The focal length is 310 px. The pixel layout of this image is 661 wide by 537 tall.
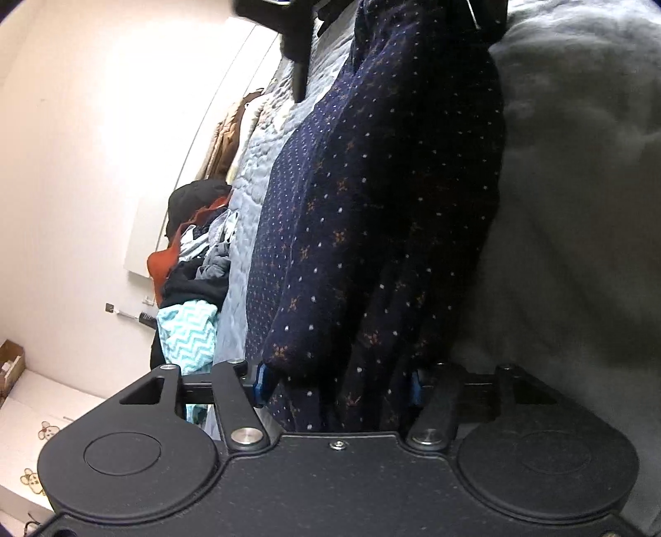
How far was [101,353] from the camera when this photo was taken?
5.262ft

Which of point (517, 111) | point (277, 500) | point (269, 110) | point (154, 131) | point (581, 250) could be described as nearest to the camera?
point (277, 500)

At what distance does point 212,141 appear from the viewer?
1267 mm

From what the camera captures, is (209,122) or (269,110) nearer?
(269,110)

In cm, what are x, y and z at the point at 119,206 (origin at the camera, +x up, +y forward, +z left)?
(39.6, 143.1, 127.3)

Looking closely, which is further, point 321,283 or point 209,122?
point 209,122

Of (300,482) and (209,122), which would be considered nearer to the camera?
(300,482)

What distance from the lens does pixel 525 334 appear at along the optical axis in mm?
88

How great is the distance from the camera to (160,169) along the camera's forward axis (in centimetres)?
144.1

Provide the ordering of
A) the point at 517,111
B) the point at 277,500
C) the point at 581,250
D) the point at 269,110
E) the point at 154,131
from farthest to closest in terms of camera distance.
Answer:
the point at 154,131
the point at 269,110
the point at 517,111
the point at 581,250
the point at 277,500

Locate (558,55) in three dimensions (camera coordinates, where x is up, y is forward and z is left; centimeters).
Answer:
(9.4, 8.1, -9.4)

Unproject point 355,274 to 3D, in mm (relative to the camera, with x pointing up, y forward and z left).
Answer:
(0, 102, -5)

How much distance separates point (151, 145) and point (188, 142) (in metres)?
0.230

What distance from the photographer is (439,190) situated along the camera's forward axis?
0.359 feet

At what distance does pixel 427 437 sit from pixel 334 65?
55.1 centimetres

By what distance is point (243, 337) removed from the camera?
38.9cm

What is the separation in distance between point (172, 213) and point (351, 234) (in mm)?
1527

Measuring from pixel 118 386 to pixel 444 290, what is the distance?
7.897ft

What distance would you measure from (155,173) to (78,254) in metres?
0.724

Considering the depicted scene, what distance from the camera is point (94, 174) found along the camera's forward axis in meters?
1.315

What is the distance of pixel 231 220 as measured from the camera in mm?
794

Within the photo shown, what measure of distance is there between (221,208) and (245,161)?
0.207 metres

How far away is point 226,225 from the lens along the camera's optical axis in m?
0.815
